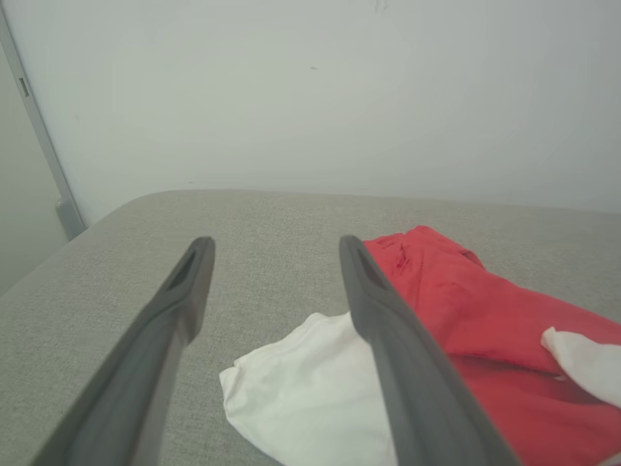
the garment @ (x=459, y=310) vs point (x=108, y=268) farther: point (x=108, y=268)
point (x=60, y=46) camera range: 574 millimeters
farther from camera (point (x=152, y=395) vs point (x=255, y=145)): point (x=255, y=145)
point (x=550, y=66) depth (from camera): 503 millimeters
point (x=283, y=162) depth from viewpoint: 651 millimeters
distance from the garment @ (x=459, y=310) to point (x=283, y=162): 491 millimeters
